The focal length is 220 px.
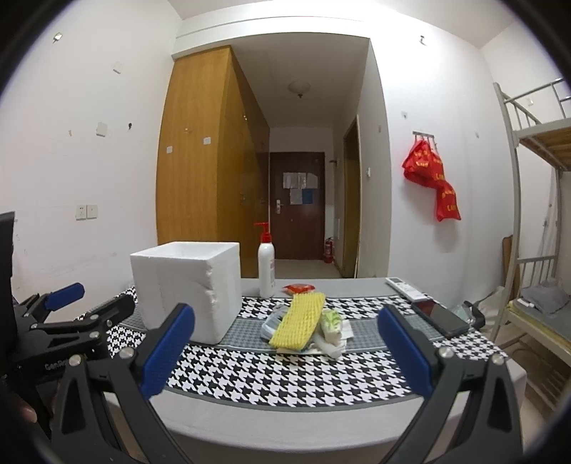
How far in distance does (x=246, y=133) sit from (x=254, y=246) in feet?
4.864

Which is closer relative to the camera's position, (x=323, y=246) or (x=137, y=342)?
(x=137, y=342)

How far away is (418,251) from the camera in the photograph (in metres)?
1.395

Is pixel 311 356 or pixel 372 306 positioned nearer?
pixel 311 356

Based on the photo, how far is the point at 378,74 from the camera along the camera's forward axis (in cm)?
124.2

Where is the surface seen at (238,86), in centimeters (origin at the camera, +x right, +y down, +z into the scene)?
(-48.7, -159.5, 177.2)

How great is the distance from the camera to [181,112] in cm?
146.9

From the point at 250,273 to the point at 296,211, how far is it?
5.843 feet

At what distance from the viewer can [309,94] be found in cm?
245.9

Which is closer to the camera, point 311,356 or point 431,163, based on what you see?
point 311,356

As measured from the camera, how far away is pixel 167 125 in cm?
149.3

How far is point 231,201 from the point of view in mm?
1921

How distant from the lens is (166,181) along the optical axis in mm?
1573

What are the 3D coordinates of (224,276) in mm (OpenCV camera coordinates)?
(-113, 62, 388)

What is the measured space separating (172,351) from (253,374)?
245mm

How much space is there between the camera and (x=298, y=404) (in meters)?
0.220

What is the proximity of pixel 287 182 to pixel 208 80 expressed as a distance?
2685 mm

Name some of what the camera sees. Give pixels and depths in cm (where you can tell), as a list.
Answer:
- metal bunk bed (535, 149)
- tall wooden wardrobe (200, 149): 151.5 cm
- dark brown door (297, 205): 403.6 cm
- dome ceiling lamp (299, 86): 221.8 cm
- fire extinguisher (328, 250): 388.8 cm
